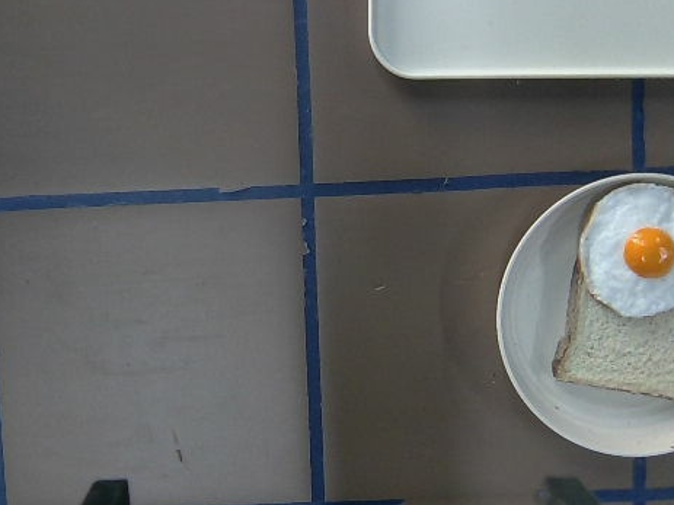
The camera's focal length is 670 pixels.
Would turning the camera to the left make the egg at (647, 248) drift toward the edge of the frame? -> yes
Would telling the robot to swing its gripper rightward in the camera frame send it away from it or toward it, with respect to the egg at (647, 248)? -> toward it
